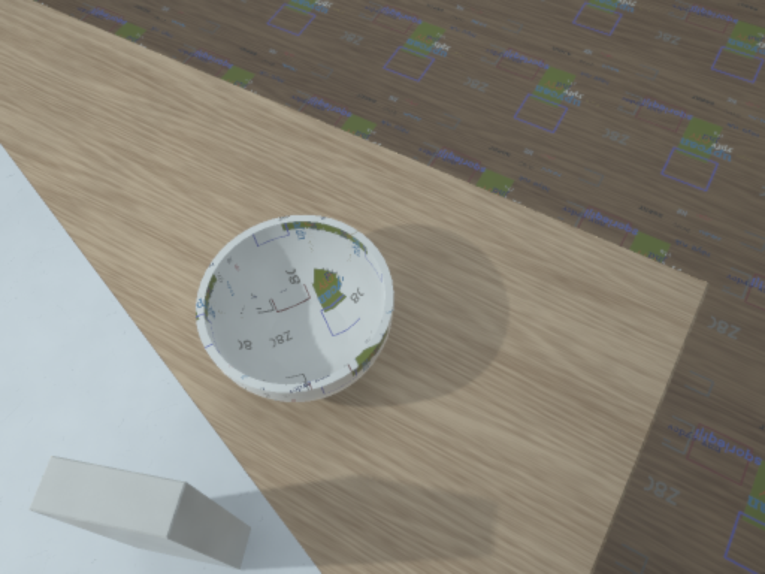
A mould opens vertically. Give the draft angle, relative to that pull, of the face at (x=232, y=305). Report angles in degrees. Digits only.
26
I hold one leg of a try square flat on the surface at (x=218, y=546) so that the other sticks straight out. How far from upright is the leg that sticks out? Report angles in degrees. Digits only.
90
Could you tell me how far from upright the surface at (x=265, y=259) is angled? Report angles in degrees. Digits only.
19
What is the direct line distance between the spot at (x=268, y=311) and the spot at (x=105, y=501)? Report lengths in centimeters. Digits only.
19.6
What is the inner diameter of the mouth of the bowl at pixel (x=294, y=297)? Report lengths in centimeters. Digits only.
11.2
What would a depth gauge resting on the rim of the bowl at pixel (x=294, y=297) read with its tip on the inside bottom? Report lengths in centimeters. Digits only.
6.0
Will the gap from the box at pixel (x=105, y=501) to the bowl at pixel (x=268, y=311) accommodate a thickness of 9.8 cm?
no
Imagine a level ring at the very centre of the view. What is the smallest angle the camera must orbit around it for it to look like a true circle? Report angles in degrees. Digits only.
28
